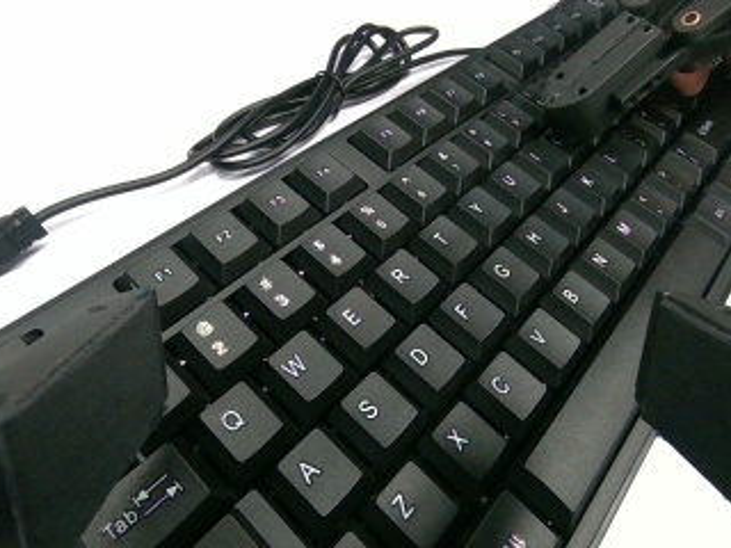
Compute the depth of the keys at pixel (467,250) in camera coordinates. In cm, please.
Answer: ~14.4 cm.
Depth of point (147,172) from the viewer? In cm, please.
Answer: ~16.9 cm.
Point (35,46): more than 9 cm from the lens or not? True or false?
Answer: True.
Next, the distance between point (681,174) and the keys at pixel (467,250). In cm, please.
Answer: ~10.0 cm.
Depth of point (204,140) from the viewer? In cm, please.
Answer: ~17.9 cm.
